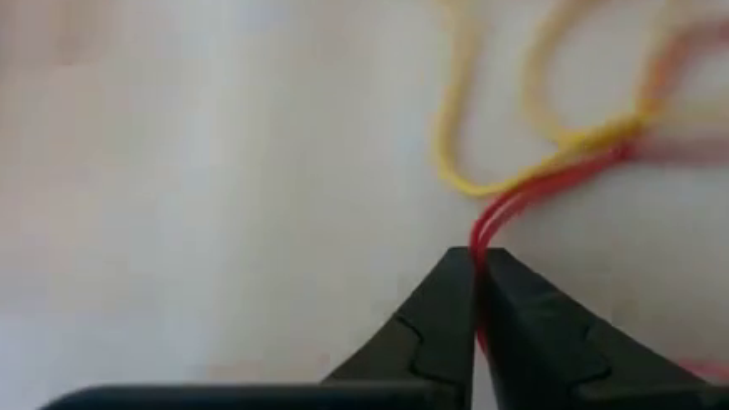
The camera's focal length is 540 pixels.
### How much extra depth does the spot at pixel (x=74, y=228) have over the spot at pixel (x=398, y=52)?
2.7 centimeters

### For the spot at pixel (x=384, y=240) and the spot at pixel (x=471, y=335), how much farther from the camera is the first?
4.6 centimeters

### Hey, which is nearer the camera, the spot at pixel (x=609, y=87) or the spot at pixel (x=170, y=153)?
The spot at pixel (x=609, y=87)

